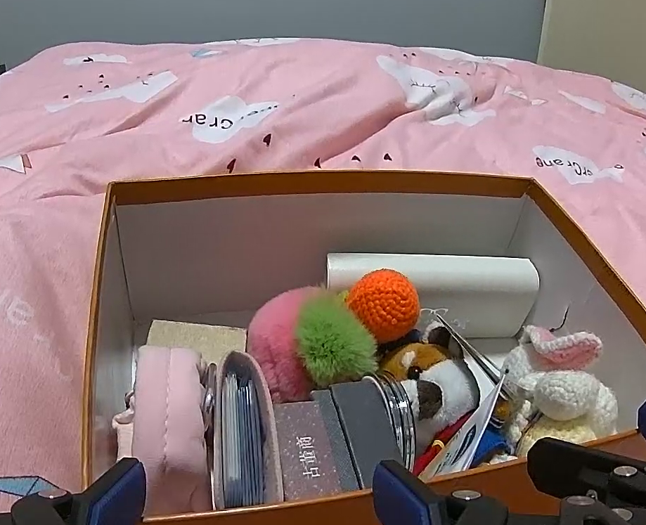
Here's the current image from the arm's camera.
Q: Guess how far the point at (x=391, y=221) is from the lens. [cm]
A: 36.5
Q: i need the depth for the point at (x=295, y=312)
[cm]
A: 29.0
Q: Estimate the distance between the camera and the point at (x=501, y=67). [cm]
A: 122.8
